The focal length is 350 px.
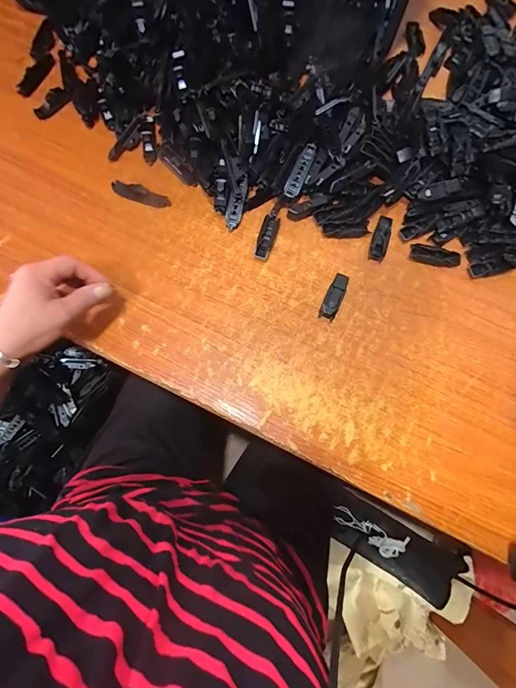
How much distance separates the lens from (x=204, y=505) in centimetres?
41.3

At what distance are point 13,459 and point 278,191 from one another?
69.2cm

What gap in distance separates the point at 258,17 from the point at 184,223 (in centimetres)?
33.3

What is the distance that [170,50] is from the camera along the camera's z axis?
18.59 inches

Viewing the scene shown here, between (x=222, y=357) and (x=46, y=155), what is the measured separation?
38.4 cm

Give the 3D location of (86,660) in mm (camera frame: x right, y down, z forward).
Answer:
(-91, 168, 184)

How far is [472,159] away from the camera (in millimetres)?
464

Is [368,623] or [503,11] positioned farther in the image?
[368,623]

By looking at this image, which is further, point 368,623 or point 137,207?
point 368,623

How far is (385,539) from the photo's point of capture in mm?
519

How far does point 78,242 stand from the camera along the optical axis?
47.2 cm

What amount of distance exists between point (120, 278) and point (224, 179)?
0.628 feet

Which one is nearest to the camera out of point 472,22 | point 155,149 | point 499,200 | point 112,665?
point 112,665

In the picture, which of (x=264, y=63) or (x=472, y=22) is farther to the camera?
(x=472, y=22)

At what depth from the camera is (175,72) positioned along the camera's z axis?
0.460 m

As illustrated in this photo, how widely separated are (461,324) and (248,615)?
409 millimetres

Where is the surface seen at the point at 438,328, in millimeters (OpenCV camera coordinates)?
(235, -20, 451)

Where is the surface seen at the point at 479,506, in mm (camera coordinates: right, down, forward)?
(251, 184, 392)

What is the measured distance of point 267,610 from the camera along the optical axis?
0.234 meters

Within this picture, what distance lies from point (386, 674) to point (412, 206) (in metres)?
1.174

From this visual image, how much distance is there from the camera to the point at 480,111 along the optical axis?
0.482 m

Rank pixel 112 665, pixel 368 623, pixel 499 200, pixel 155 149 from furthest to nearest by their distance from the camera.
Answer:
pixel 368 623 > pixel 155 149 > pixel 499 200 > pixel 112 665

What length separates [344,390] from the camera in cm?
42.7
